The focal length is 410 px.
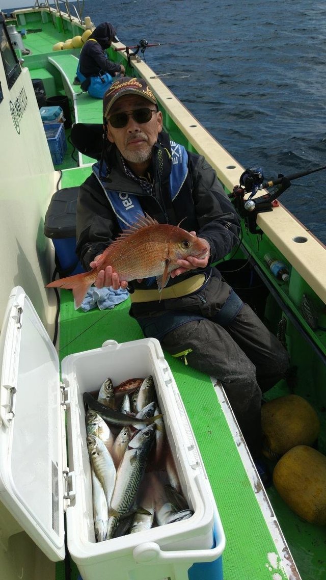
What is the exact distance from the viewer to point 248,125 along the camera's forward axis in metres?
9.98

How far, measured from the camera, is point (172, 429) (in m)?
1.88

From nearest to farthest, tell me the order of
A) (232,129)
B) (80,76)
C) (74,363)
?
(74,363), (80,76), (232,129)

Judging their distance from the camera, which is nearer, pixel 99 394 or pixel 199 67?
pixel 99 394

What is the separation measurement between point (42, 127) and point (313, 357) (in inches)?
146

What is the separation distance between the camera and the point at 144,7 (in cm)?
4038

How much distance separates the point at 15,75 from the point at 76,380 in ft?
9.34

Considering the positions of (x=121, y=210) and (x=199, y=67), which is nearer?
(x=121, y=210)

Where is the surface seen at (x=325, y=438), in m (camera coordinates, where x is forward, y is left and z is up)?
(2.93, -1.17, -1.07)

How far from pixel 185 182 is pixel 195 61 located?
50.9 ft

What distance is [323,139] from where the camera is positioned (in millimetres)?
8789

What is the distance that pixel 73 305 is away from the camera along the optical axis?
3.41 m

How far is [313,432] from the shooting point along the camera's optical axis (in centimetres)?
280

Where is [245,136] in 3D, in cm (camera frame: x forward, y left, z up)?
(950, -193, 358)

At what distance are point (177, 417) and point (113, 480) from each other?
41 cm

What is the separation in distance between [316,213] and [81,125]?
15.8 ft

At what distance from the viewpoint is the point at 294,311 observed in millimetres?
2990

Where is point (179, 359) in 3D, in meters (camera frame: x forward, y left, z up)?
(2.72, -0.11, -0.46)

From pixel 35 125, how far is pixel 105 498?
3.66 m

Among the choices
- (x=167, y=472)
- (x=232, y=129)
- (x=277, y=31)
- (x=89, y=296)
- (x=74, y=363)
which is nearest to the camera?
(x=167, y=472)

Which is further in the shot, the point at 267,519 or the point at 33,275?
the point at 33,275

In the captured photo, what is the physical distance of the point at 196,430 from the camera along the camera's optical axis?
231 cm

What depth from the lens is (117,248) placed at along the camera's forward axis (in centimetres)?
219
